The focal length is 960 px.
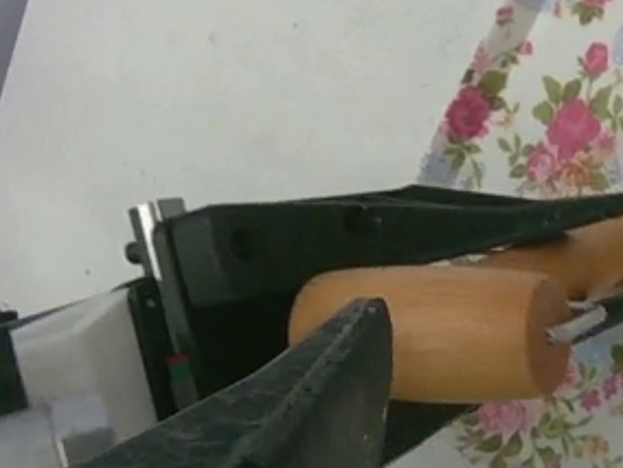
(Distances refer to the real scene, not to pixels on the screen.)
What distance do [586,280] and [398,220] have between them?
0.06 meters

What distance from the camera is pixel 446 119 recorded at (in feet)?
1.44

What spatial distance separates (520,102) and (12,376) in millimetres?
281

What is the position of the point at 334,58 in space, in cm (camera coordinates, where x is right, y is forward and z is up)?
(1.4, 50.8, 9.2)

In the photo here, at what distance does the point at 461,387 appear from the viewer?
206 millimetres

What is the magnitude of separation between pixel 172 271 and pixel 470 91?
0.24m

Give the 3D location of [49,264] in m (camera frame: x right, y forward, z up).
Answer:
(-0.170, 0.707, -0.020)

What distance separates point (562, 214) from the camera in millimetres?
252

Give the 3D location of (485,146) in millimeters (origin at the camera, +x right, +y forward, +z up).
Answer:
(79, 425, 40)

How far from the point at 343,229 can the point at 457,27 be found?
235 millimetres

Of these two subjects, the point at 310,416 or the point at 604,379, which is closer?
the point at 310,416

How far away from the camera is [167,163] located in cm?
61.4

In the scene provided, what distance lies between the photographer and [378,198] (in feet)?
0.87

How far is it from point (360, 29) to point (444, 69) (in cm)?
6.3

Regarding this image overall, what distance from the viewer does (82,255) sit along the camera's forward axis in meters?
0.68

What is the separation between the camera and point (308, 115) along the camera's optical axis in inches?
20.51

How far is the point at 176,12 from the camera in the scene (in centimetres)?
61.9

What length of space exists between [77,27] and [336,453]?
25.04 inches

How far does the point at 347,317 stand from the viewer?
137mm
